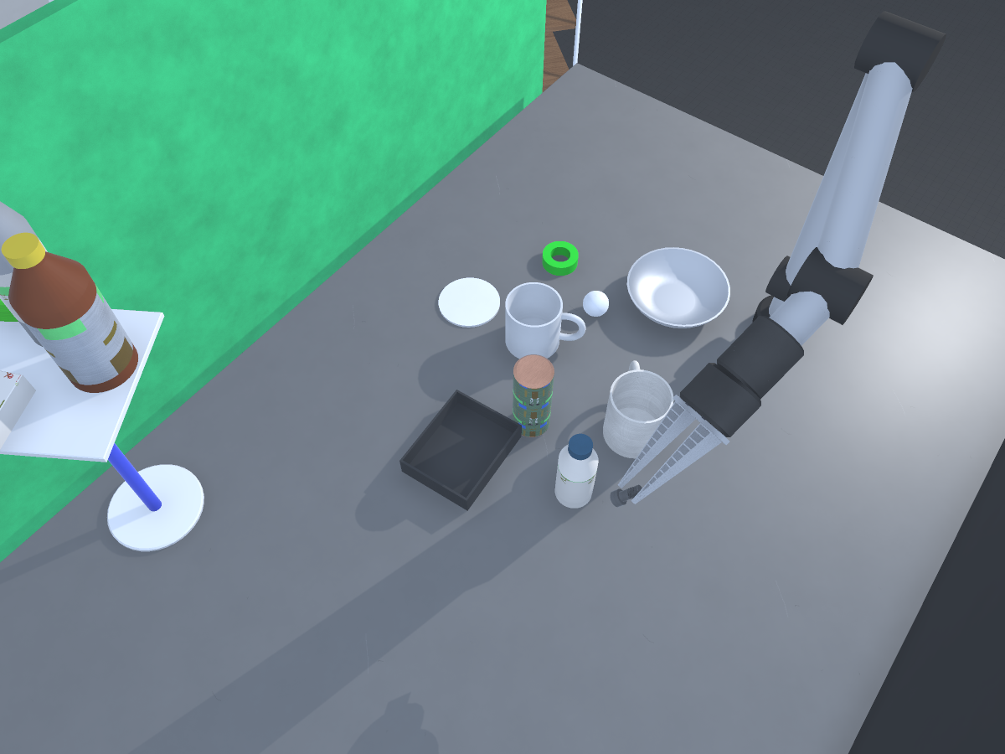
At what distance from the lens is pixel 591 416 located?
3.904ft

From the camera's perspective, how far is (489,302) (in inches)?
51.21

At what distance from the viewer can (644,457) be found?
0.93m

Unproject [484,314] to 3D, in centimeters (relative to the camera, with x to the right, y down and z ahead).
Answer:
(-2.8, -9.6, 128.8)

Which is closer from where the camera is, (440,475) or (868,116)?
(868,116)

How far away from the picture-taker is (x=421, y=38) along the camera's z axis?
4.443ft

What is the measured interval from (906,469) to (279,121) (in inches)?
39.50

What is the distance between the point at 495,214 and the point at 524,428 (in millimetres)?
436

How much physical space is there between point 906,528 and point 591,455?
0.44m

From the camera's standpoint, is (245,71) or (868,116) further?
(245,71)

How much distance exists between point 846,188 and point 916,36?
158mm

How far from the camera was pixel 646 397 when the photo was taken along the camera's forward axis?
1.16 m

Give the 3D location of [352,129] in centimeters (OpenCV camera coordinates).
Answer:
(-24.0, -39.5, 133.0)

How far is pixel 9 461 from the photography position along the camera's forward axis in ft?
3.65

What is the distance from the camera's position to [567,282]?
4.358ft

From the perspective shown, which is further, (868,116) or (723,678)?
(723,678)

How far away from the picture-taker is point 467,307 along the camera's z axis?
1.29 m
